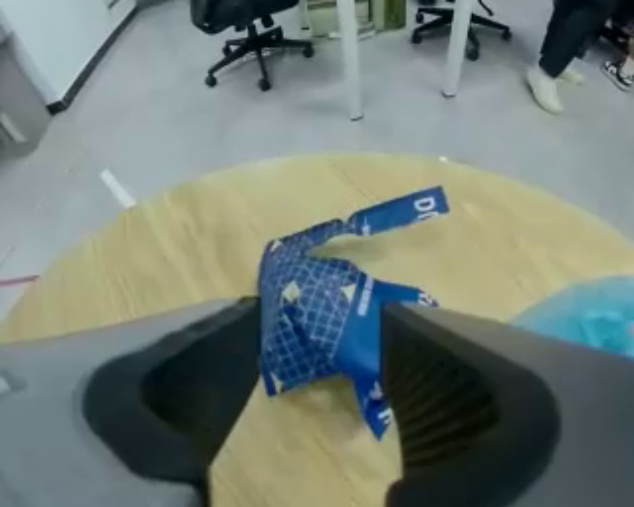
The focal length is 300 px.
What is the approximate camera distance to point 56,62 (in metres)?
1.513

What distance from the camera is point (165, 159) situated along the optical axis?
1.295 m

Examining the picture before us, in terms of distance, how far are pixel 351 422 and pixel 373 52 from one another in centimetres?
183.9

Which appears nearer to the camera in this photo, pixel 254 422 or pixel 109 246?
pixel 254 422

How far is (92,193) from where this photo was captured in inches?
49.87

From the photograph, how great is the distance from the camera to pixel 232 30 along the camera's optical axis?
6.074 feet

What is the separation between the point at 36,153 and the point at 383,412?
2.437 metres

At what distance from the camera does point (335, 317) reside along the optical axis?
15.3 centimetres

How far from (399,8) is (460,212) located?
2.035 meters

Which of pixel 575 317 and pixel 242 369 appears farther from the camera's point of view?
pixel 575 317

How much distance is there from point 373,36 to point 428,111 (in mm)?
836

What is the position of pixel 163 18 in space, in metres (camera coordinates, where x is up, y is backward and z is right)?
(2.367, -2.290, -1.695)

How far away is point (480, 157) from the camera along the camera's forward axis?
3.477 ft

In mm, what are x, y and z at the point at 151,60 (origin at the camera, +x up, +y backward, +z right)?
(1435, -1832, -1346)

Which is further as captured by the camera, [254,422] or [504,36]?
[504,36]

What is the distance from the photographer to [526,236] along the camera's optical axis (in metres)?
0.181

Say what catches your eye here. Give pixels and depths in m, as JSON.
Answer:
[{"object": "crumpled blue wrapper", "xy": [312, 298], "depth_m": 0.160}, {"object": "round wooden table", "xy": [151, 234], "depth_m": 0.230}]

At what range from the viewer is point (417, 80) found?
1.309 m
